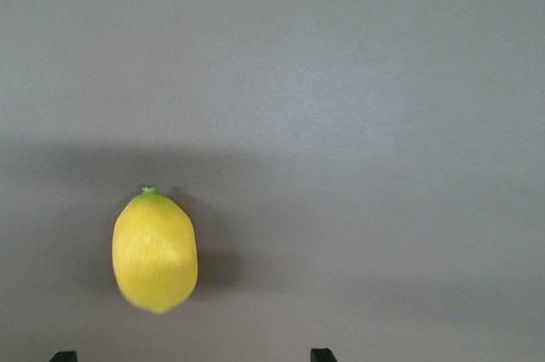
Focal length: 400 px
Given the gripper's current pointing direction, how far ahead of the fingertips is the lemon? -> 0.109m in the pointing direction.
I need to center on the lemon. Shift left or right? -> Left!
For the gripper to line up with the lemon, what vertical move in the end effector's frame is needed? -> Roughly 0.026m up.
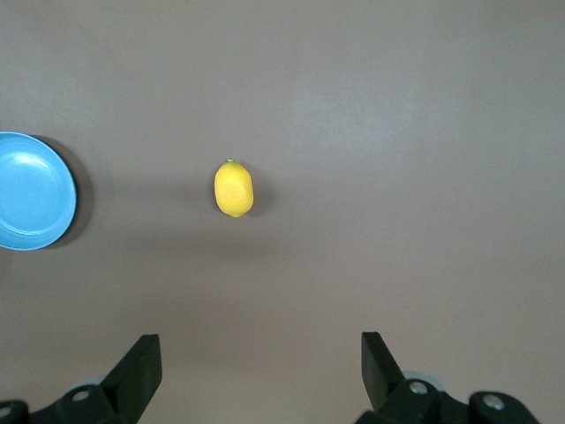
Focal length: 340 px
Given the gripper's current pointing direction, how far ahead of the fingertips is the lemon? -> 0.376m in the pointing direction.
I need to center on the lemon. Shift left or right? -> Left!
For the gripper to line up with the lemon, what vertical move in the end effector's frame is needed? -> Roughly 0.066m up.
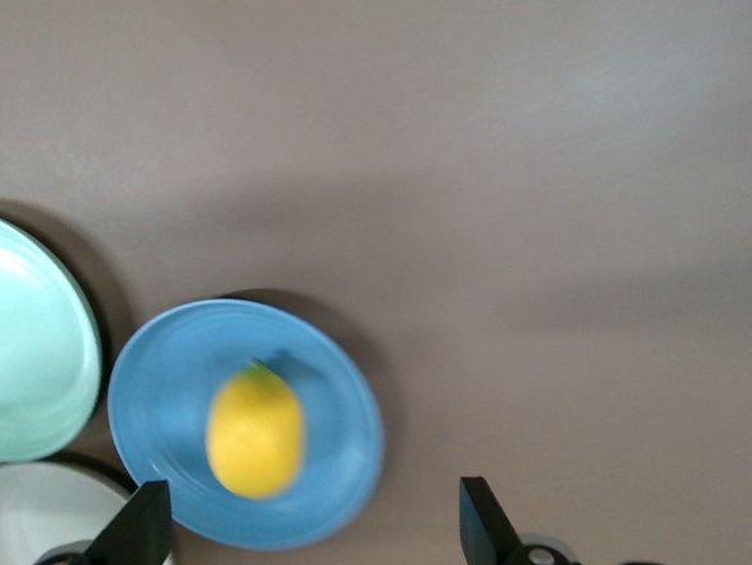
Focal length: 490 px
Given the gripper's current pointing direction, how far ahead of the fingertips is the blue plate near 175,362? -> 0.198m in the pointing direction.
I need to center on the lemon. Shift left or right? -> Left!
